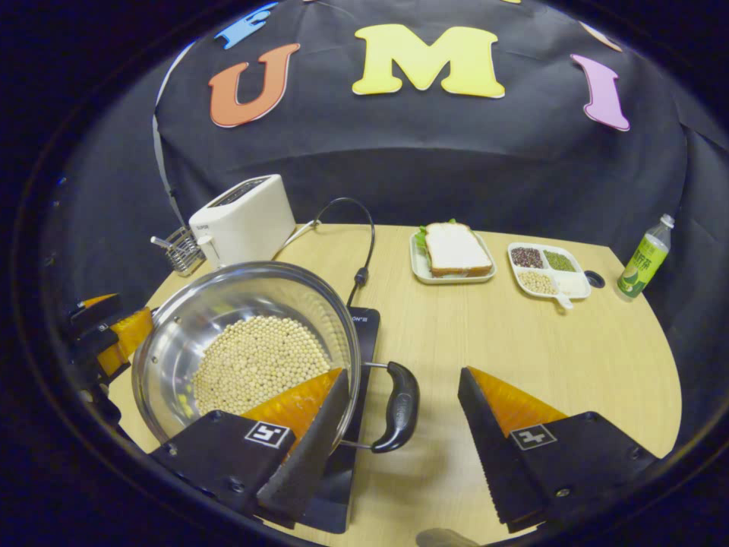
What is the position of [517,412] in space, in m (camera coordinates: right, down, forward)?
(0.064, 0.070, 0.075)

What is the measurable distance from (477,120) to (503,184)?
20.2 centimetres

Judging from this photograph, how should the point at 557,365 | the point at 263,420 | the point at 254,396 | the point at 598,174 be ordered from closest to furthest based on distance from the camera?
1. the point at 263,420
2. the point at 254,396
3. the point at 557,365
4. the point at 598,174

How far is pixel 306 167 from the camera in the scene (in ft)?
1.892

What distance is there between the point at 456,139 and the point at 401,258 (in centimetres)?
35.5

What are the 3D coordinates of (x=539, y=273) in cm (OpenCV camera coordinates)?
(31.2, -0.3, 35.9)

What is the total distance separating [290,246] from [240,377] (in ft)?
1.199

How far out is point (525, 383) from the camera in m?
0.232

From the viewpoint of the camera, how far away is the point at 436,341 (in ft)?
1.021

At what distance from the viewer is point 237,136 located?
1.715 ft

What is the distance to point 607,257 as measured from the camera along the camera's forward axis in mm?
377

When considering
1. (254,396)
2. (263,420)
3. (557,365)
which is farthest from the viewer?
(557,365)

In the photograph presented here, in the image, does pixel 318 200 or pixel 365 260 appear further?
pixel 318 200

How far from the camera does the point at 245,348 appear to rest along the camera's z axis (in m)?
0.252

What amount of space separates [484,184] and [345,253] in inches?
15.58

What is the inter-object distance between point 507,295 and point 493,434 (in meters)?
0.343

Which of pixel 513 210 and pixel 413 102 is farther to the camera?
pixel 513 210

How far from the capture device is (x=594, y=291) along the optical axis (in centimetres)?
31.2

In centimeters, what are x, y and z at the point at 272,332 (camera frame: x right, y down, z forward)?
(-11.0, 7.6, 26.6)

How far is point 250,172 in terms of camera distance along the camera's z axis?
600 millimetres

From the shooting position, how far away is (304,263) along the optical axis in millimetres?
476

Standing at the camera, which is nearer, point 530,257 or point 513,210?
point 530,257

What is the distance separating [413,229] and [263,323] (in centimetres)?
38.8
